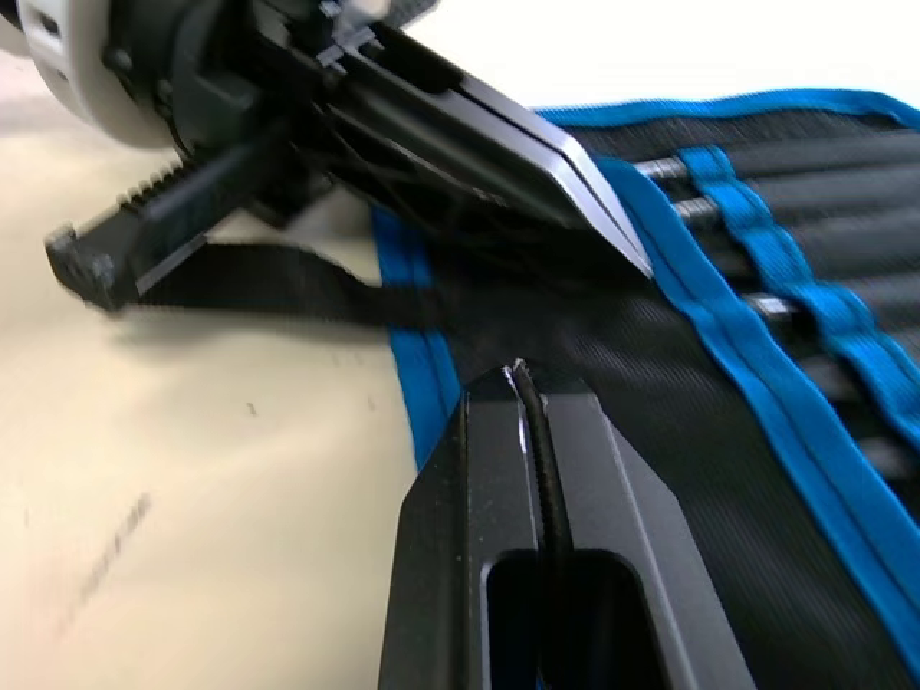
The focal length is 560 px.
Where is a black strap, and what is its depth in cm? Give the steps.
Position in the image: (260, 279)
Endpoints: (293, 314), (299, 248)
Apparent span = √((299 - 293)² + (314 - 248)²) = 66 px
Physical span ≈ 1.5 cm
Depth = focal length × physical span / apparent span = 560 × 1.5 / 66 = 12.7 cm
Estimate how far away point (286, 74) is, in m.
0.104
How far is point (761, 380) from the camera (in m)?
0.109
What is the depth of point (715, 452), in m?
0.101
